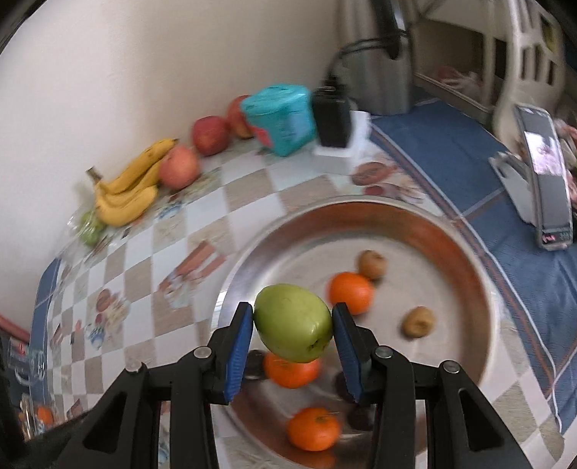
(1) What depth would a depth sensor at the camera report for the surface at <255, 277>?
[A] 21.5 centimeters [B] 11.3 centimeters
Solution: [A] 21.5 centimeters
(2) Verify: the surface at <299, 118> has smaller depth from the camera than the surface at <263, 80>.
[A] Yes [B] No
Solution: [A] Yes
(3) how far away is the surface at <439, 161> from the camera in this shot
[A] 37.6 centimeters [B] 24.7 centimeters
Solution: [B] 24.7 centimeters
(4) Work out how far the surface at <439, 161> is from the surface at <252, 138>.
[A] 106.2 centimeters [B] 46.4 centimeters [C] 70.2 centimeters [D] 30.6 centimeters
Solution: [D] 30.6 centimeters
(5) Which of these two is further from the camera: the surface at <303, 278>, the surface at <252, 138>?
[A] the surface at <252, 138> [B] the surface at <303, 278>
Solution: [A] the surface at <252, 138>
